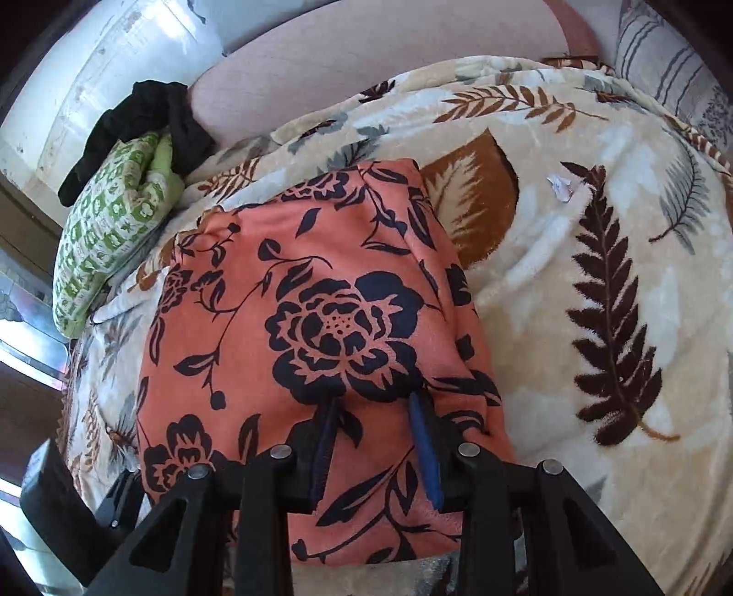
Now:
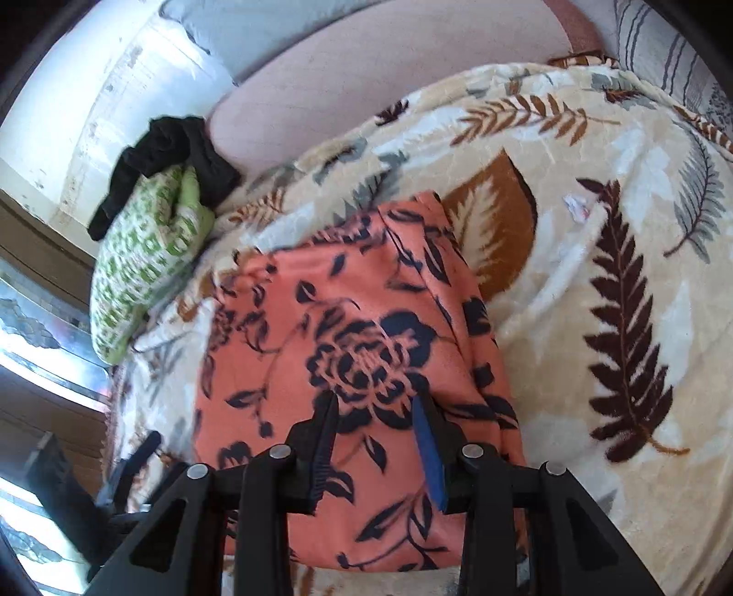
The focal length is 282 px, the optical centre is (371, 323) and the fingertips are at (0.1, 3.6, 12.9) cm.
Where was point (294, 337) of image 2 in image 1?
[253, 296]
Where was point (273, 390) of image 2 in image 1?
[227, 355]
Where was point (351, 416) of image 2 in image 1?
[318, 385]
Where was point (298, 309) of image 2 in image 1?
[260, 267]
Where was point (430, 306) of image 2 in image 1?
[414, 270]
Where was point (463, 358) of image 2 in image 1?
[449, 329]
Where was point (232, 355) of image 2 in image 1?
[183, 316]
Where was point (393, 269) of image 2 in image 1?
[371, 228]
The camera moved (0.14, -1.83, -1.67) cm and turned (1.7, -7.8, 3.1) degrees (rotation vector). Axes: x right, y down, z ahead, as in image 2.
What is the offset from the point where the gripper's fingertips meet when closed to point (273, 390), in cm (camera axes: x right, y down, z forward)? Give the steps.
Match in image 1: (227, 355)
Lens distortion: too large to triangulate
Depth by eye ≈ 17.1 cm
Right of the camera ≈ -6.4 cm
Down from the camera ≈ 4.3 cm
Offset = (right, down, depth) - fingertips = (-6.4, 4.3, 17.1) - (0.1, 3.6, 12.9) = (-6.5, 0.7, 4.2) cm
Between the fingers? no
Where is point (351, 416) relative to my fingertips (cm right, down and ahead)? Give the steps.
Match in image 1: (318, 385)
Lens distortion: too large to triangulate
Depth by eye ≈ 14.5 cm
Right of the camera ≈ -1.1 cm
Down from the camera ≈ 5.0 cm
Offset = (right, down, depth) - fingertips = (-1.1, 5.0, 14.5) - (0.1, 3.6, 12.9) = (-1.2, 1.4, 1.6) cm
Between the fingers? maybe
